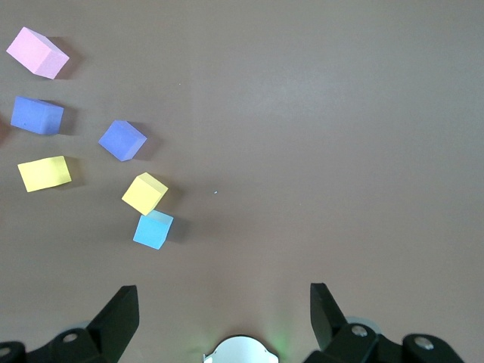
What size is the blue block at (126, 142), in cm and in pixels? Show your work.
Real size: about 7.1 cm
Endpoints: (108, 129), (137, 151)
Size in pixels = sqrt((137 - 108)^2 + (151 - 129)^2) = 36 px
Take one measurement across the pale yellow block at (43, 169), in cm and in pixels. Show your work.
Real size: about 5.9 cm
Endpoints: (41, 159), (47, 187)
Size in pixels = sqrt((47 - 41)^2 + (187 - 159)^2) = 29 px
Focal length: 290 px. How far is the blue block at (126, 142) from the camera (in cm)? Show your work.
Distance from the camera = focal length * real size / size in pixels = 290 * 7.1 / 36 = 57.2 cm
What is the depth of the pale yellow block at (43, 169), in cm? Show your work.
Distance from the camera = focal length * real size / size in pixels = 290 * 5.9 / 29 = 59.0 cm
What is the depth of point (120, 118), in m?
0.638
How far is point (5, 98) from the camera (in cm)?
63.0
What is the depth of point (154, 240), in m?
0.630
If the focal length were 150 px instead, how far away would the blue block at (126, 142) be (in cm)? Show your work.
Distance from the camera = focal length * real size / size in pixels = 150 * 7.1 / 36 = 29.6 cm
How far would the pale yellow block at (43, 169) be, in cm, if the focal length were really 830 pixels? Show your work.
Distance from the camera = focal length * real size / size in pixels = 830 * 5.9 / 29 = 168.9 cm
